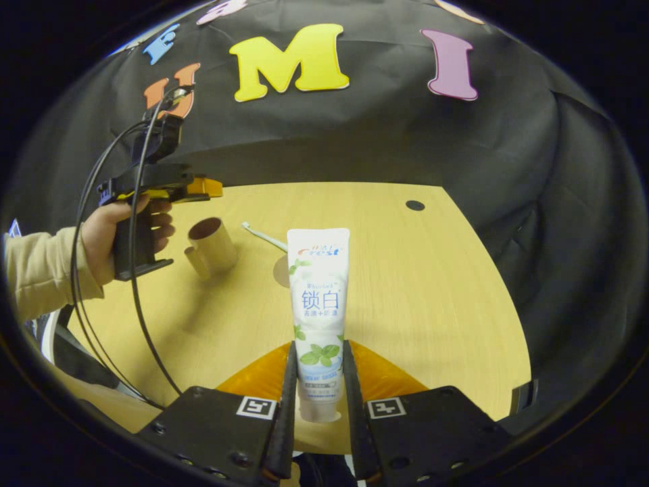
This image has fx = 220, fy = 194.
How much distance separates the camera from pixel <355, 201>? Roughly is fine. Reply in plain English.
Roughly 22 inches from the viewpoint.

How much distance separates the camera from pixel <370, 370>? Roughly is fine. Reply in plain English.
Roughly 4 inches from the viewpoint.

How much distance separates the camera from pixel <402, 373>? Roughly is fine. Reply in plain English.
Roughly 4 inches from the viewpoint.

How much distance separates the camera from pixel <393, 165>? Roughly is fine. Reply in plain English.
Roughly 23 inches from the viewpoint.

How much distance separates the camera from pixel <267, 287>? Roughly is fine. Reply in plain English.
Roughly 15 inches from the viewpoint.

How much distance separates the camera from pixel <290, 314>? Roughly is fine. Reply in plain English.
Roughly 13 inches from the viewpoint.

